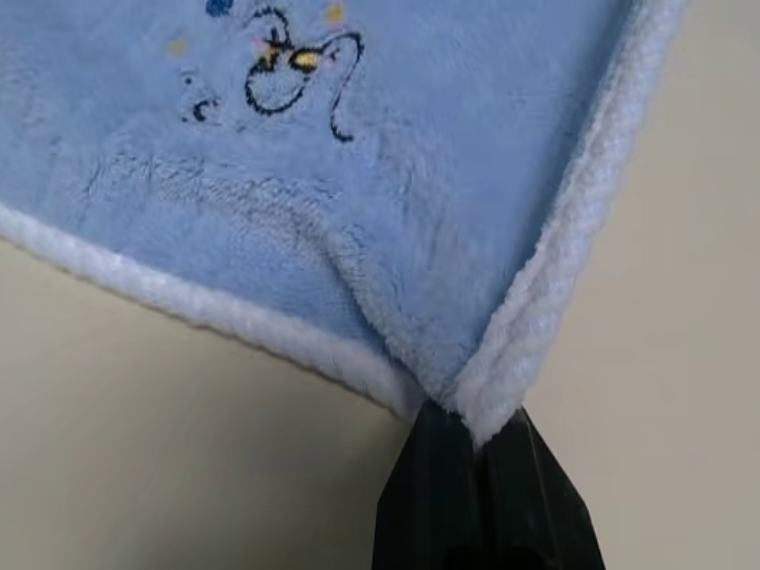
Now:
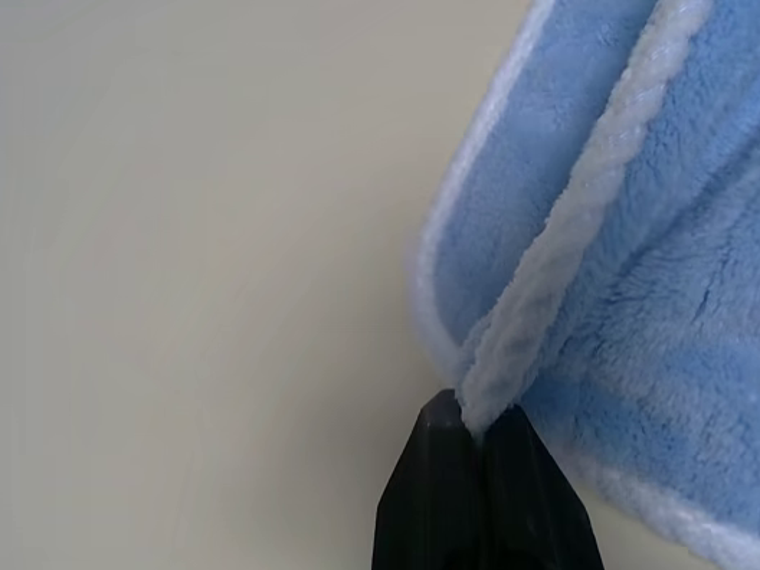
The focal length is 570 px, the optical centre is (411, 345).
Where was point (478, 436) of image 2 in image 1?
on the gripper
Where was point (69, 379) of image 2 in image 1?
out of view
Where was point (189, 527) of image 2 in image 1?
out of view
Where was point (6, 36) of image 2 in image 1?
out of view
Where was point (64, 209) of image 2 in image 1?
out of view
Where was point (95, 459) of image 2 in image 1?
out of view
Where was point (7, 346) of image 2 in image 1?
out of view
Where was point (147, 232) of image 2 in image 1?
out of view
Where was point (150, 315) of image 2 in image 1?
out of view
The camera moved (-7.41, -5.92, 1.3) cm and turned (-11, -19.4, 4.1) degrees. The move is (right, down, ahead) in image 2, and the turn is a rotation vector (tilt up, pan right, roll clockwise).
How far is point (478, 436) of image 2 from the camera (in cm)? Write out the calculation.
Same point in image 1: it moves with the camera, so can't triangulate
Estimated depth: about 9.8 cm
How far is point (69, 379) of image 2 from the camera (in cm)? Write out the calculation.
Same point in image 1: out of view, so can't triangulate
Estimated depth: about 21.0 cm
